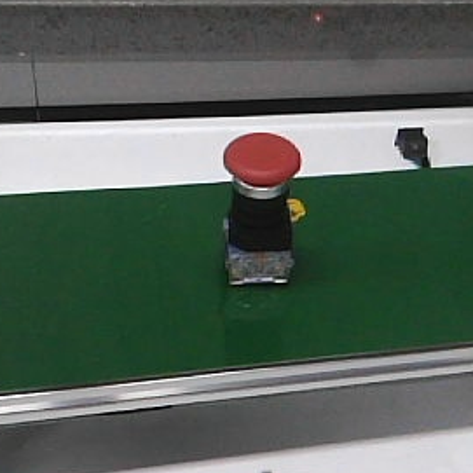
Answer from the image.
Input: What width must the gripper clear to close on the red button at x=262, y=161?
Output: About 3.7 centimeters
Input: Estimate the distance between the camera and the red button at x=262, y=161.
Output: About 40.5 centimeters
